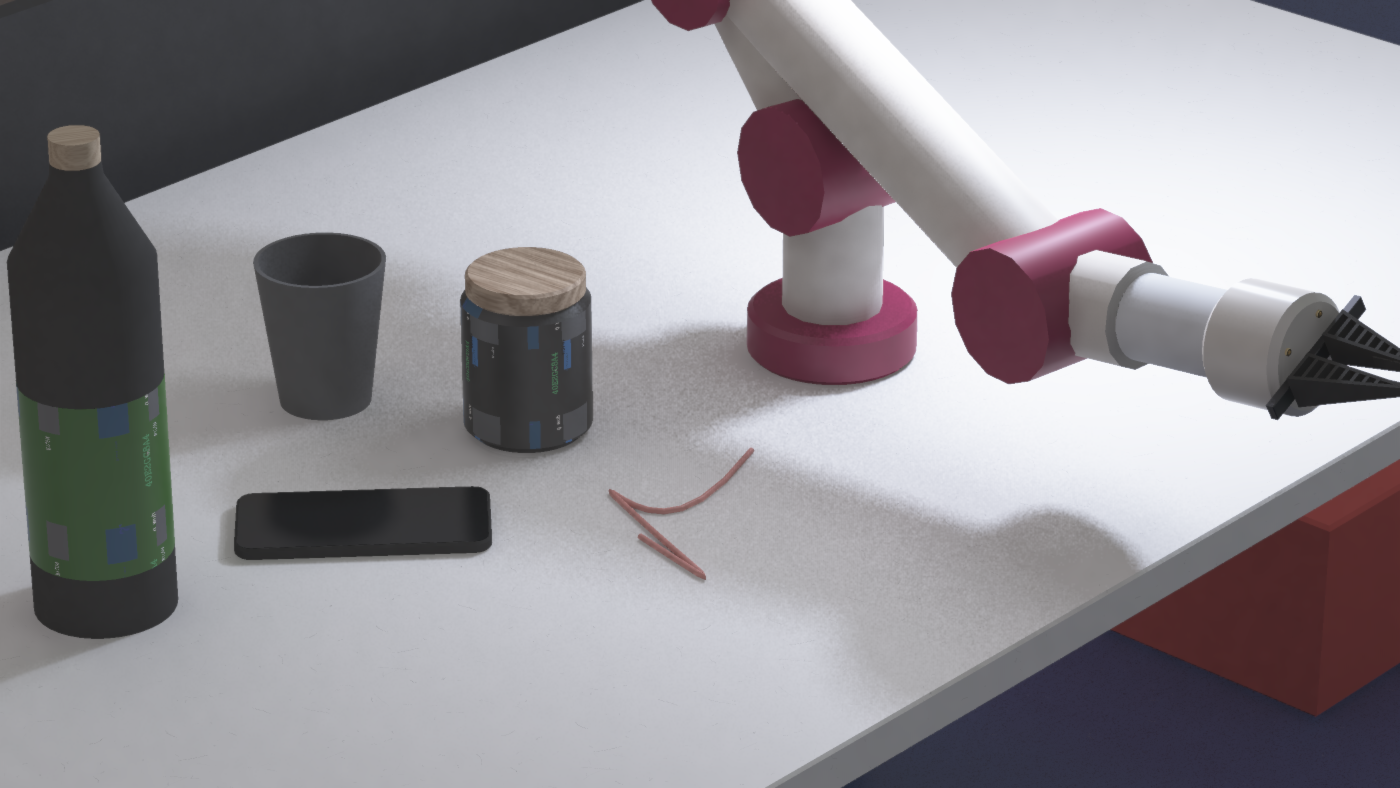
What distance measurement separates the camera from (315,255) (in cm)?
291.3

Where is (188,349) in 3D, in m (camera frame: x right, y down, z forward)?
(-0.351, -0.031, 2.988)

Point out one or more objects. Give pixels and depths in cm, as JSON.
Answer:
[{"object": "cup", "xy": [322, 320], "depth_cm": 284.7}, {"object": "phone", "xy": [363, 523], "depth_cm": 274.4}]

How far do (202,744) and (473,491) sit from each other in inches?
13.04

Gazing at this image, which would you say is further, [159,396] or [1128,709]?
[1128,709]

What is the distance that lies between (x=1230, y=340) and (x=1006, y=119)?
77.4cm

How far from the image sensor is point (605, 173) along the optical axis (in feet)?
10.69

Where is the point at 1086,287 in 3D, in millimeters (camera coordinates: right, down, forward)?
(239, -66, 2688)

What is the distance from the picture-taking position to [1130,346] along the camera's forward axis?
267.6 centimetres

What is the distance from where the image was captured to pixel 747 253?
10.267 ft

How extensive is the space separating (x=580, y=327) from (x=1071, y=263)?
0.33 m

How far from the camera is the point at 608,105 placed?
11.077 ft

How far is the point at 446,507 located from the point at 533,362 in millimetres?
118

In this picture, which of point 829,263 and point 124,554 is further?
point 829,263

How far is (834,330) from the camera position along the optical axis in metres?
2.93

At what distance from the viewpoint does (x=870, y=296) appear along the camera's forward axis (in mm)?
2944

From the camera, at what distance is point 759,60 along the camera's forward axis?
114.34 inches

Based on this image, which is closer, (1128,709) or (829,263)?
(829,263)
